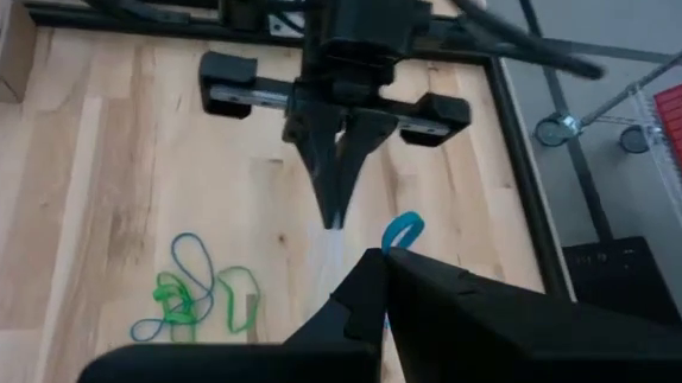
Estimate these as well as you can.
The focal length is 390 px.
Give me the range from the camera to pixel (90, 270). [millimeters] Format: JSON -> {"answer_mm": 370}
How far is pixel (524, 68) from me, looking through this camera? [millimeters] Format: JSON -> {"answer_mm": 1695}
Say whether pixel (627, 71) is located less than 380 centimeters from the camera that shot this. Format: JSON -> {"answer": true}
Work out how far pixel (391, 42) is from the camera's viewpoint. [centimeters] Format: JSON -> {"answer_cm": 21.2}
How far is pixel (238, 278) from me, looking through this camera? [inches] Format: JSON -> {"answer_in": 15.7}
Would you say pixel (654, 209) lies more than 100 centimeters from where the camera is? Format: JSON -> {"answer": true}
